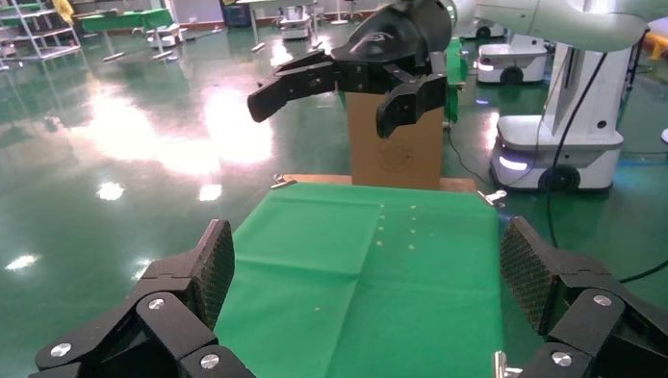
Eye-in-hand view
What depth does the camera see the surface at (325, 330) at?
71.7 centimetres
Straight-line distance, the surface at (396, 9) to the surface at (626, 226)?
213.9 centimetres
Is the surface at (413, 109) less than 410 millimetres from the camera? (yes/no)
yes
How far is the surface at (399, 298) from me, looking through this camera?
77.1 centimetres
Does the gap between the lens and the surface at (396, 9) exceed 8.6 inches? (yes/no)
yes
